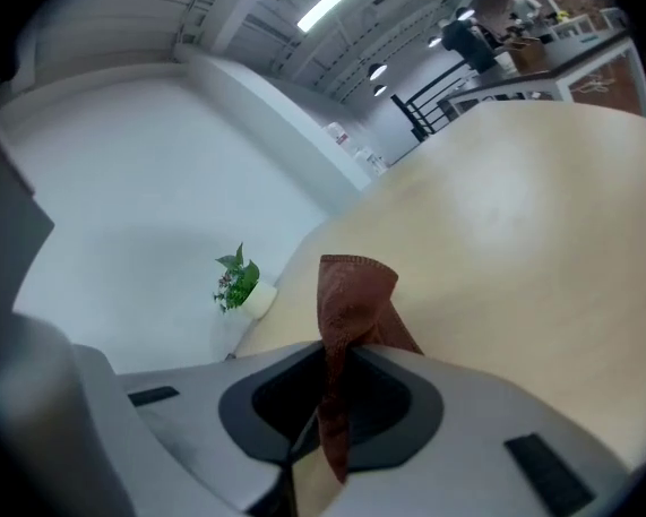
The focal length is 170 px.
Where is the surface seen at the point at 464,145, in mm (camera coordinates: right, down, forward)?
(307, -249, 257)

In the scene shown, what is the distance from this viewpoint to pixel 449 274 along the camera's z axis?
14.1 centimetres

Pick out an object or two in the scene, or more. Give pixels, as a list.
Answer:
- white wall (143, 191)

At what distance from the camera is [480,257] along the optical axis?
0.12 metres

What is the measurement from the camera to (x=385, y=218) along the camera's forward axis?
0.34m

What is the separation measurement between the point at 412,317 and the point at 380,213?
0.29 m

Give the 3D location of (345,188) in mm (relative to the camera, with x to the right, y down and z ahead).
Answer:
(167, -532, 1216)

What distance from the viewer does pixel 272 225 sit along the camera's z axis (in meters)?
0.88

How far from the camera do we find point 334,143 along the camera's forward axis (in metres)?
1.39

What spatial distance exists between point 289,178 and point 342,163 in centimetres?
45.0

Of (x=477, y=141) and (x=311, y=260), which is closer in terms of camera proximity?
(x=477, y=141)

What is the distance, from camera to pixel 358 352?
88 millimetres

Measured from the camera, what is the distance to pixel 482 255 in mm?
121

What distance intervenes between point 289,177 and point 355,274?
1241mm

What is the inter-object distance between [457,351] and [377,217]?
0.33m

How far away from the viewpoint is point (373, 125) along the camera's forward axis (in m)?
4.22

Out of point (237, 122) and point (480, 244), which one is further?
point (237, 122)

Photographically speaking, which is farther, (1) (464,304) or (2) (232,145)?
(2) (232,145)
